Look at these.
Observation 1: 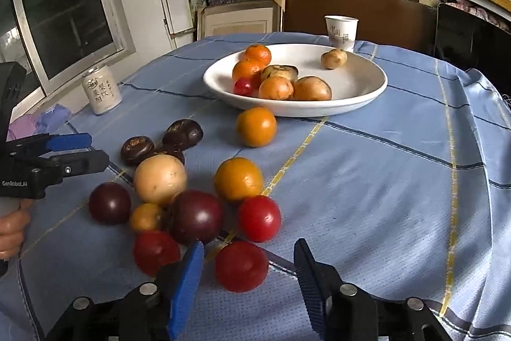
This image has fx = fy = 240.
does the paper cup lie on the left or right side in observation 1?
Right
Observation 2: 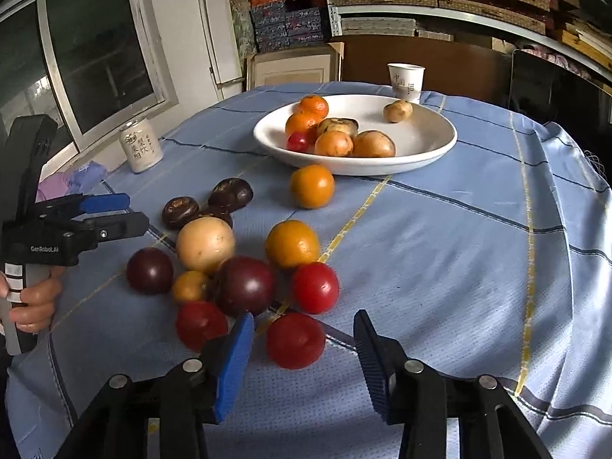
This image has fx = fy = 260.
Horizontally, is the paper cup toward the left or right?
Right
